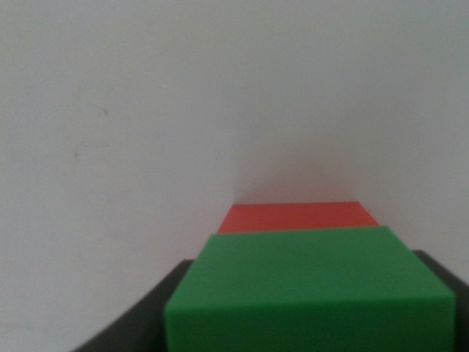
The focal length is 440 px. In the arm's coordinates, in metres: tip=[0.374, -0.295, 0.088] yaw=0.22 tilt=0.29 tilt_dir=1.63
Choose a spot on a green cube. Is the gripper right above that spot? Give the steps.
Green cube: at (317, 289)
Where the gripper would land: (312, 284)
Gap right in the image ≈ -0.001 m
Gap up in the image ≈ 0.009 m
Image right, in the arm's axes = (cos(yaw), sin(yaw)) = (cos(0.22), sin(0.22)) = (0.976, 0.218)
Image up, in the arm's axes = (-sin(yaw), cos(yaw)) = (-0.218, 0.976)
Move = gap right × image right + gap up × image up = -0.001 × (0.976, 0.218) + 0.009 × (-0.218, 0.976) = (-0.003, 0.009) m
Target = tip + move = (0.374, -0.295) + (-0.003, 0.009) = (0.371, -0.286) m
Distance to move = √((-0.003)² + 0.009²) = 0.009 m
Lined up (within 0.02 m)? 0.009 < 0.02, so yes
